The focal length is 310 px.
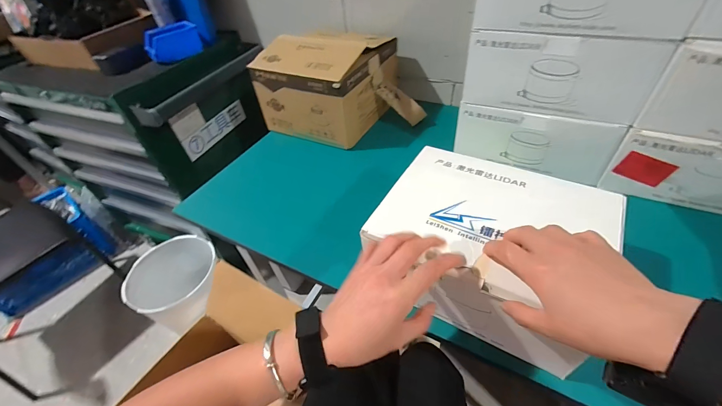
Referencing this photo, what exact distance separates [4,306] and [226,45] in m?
1.48

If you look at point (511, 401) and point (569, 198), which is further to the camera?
point (511, 401)

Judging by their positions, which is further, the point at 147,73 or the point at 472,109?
the point at 147,73

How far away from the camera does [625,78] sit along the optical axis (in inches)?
18.19

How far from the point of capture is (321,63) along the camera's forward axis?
65.9 cm

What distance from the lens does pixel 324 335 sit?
280mm

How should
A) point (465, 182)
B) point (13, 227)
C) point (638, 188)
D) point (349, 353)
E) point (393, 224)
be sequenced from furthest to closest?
point (13, 227)
point (638, 188)
point (465, 182)
point (393, 224)
point (349, 353)

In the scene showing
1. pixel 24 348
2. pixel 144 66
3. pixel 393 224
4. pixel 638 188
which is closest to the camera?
pixel 393 224

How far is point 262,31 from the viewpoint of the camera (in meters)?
0.96

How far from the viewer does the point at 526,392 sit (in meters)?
0.95

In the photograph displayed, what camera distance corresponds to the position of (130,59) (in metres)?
0.86

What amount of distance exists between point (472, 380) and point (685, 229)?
2.529 ft

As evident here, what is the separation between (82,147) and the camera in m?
1.15

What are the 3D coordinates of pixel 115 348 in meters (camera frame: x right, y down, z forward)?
(-0.997, 0.594, 1.269)

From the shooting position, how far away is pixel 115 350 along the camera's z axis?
4.154 feet

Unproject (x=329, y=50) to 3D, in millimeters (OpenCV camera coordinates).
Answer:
(-70, -336, 686)

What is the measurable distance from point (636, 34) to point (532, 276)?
0.40 m

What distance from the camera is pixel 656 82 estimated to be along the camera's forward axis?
0.45 metres

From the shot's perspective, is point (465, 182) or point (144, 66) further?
point (144, 66)

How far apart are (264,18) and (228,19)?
13.2 cm

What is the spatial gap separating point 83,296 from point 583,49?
197.3cm

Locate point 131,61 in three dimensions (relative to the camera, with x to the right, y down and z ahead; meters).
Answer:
(-0.636, -0.394, 0.867)

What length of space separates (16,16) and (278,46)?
110.2 centimetres
